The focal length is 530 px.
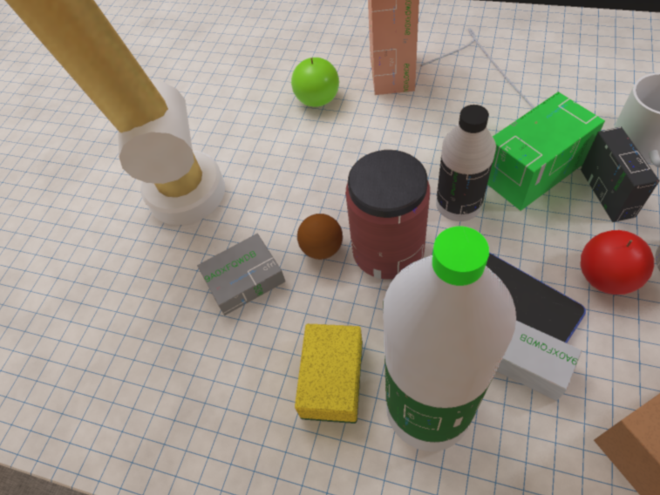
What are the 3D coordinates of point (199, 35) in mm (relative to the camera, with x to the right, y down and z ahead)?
(-234, -380, 944)

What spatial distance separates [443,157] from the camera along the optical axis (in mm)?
606

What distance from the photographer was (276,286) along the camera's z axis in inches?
25.48

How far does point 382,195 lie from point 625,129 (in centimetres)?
37.0

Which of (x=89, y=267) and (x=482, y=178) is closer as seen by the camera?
(x=482, y=178)

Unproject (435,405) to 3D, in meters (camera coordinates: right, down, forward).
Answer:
(0.079, 0.119, 0.397)

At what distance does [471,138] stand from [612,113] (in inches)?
12.25

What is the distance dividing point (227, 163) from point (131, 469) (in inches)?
16.60

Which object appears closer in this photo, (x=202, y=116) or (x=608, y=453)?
(x=608, y=453)

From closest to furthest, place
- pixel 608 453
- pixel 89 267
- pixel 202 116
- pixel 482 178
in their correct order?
pixel 608 453, pixel 482 178, pixel 89 267, pixel 202 116

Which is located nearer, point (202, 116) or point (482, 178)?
point (482, 178)

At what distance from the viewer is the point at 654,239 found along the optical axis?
2.076 ft

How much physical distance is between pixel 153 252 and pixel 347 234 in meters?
0.258

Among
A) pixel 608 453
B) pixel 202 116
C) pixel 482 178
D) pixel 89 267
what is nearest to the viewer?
pixel 608 453

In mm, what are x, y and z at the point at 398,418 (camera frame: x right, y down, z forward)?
(63, 158, 486)

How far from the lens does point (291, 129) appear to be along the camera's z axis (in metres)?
0.793

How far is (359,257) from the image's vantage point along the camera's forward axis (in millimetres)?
622

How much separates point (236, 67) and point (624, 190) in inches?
24.18

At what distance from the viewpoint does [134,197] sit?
2.464 feet

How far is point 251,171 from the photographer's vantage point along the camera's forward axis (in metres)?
0.756

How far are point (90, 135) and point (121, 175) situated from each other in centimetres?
11.4

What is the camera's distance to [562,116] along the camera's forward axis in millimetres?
651

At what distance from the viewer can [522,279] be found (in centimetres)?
61.2
